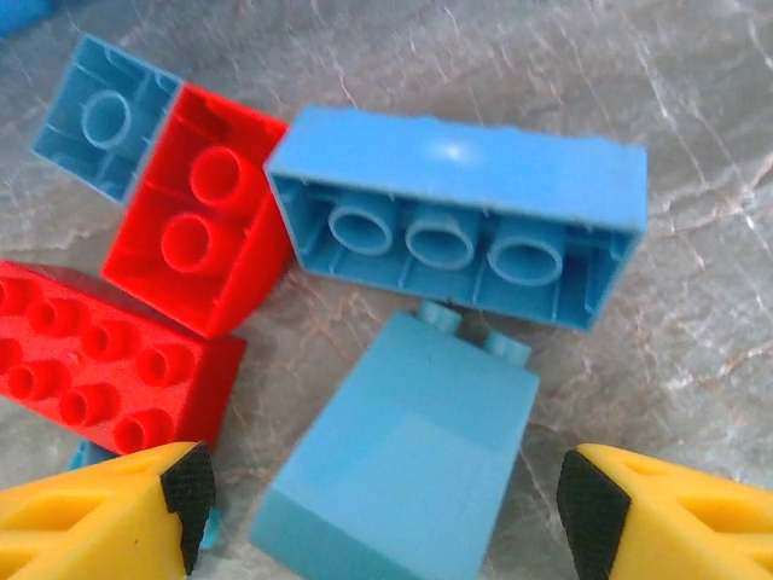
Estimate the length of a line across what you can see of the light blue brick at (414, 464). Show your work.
True span ≈ 3.3 cm
Edge pixels: (306, 431), (505, 492)
Span in pixels = √((505 − 306)² + (492 − 431)²) = 208 px
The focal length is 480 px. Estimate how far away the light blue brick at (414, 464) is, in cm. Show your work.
Distance from the camera = focal length × true span ÷ span in pixels = 480 × 3.3 ÷ 208 = 7.6 cm
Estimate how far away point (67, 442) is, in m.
0.13
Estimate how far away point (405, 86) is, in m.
0.12
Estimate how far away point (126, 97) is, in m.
0.11
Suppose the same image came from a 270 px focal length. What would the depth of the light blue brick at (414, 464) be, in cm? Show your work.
Distance from the camera = focal length × true span ÷ span in pixels = 270 × 3.3 ÷ 208 = 4.3 cm
